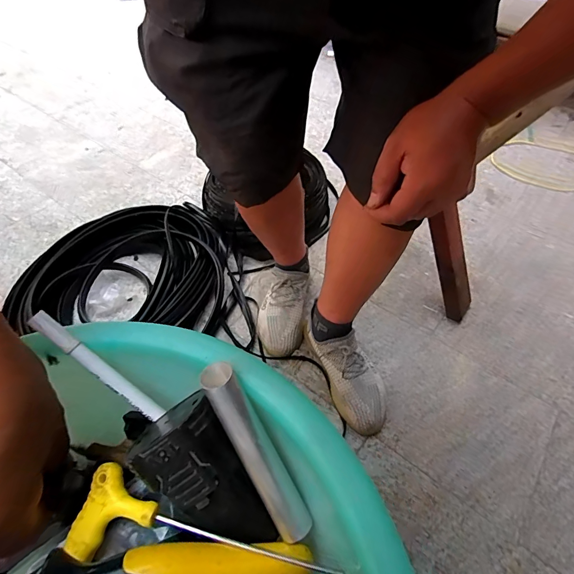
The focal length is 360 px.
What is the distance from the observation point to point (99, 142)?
1.47m

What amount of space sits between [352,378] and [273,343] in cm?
20.5

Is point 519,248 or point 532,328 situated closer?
point 532,328

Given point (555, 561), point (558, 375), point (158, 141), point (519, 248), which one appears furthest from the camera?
point (158, 141)

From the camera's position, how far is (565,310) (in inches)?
37.50

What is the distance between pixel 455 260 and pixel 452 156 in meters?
0.54

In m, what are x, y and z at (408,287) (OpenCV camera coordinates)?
(0.333, 0.000, 0.995)

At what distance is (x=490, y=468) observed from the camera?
70.4cm

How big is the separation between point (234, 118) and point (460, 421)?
719 mm

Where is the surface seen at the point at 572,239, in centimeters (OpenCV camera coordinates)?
(89.2, -14.9, 112.4)

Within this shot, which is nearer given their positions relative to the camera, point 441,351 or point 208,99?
point 208,99

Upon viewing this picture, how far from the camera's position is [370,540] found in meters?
0.16

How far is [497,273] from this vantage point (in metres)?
1.04

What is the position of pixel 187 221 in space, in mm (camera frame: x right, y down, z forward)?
(-288, -189, 1062)

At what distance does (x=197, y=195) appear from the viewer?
4.084ft

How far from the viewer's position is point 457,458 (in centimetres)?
71.4

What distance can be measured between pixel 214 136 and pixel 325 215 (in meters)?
0.69

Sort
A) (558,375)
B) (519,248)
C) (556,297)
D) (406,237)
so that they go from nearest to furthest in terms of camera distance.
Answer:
(406,237) < (558,375) < (556,297) < (519,248)

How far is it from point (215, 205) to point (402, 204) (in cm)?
77.8

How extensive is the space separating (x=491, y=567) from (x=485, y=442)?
210 millimetres

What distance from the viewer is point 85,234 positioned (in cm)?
101.4

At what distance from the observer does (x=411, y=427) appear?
0.75 meters

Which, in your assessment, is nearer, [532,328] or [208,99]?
[208,99]
